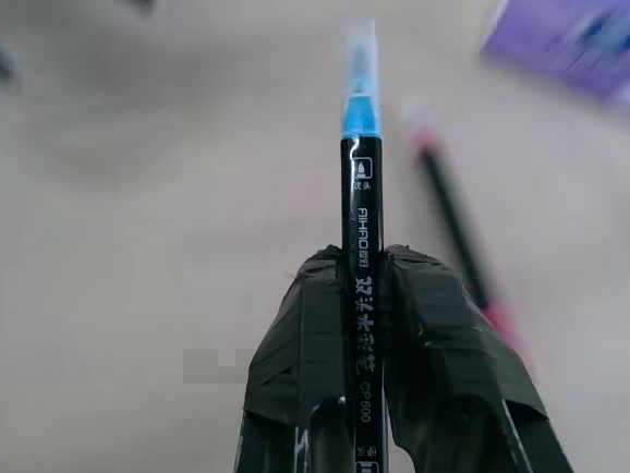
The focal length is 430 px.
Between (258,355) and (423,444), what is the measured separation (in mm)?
28

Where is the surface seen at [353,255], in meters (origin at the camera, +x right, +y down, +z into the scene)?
(0.008, 0.004, 0.091)

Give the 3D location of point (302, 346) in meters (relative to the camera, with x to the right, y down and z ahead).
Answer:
(-0.002, 0.016, 0.063)

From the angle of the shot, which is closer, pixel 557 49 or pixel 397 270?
pixel 397 270

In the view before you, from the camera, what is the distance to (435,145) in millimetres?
198

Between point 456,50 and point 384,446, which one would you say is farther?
point 456,50

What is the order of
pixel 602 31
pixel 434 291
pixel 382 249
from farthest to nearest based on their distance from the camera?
1. pixel 602 31
2. pixel 382 249
3. pixel 434 291

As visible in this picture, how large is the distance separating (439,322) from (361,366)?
26 millimetres

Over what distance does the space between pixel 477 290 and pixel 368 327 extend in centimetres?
9.7

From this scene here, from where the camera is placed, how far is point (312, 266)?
87 mm

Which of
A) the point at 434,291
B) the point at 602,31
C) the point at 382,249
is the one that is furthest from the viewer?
the point at 602,31

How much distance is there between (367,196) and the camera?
9.3cm

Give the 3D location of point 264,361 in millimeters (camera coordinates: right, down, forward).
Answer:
(-8, 19, 65)

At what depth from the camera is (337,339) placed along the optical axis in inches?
2.52

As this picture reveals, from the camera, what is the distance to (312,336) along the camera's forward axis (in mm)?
65

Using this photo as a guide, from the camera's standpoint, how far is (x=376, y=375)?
3.33 inches

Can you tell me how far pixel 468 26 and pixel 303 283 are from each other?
22.7cm

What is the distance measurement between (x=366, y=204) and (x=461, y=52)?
181mm

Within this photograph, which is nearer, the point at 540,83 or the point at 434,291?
the point at 434,291

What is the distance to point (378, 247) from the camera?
0.091 metres

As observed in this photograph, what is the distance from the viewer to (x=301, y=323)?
0.067m

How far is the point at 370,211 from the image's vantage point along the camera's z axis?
0.303ft
